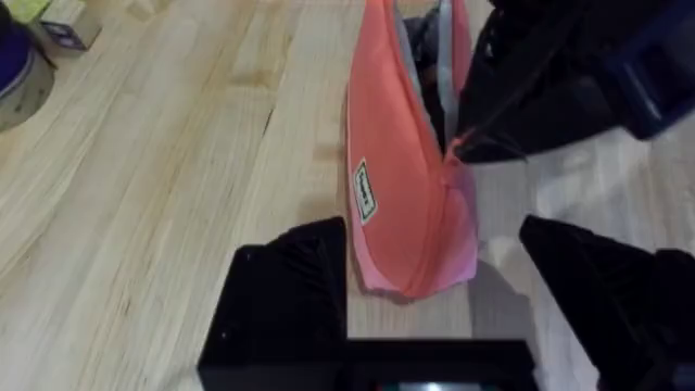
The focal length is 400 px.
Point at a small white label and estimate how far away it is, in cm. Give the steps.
Location: (363, 186)
Edge pixels: (358, 168), (370, 217)
Apparent size = sqrt((370 - 358)**2 + (217 - 168)**2) = 50 px
True size ~ 3.0 cm
Depth = focal length * true size / apparent size = 400 * 3.0 / 50 = 24.0 cm
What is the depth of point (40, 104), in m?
0.34
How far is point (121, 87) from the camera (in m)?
0.35
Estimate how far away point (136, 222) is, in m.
0.30
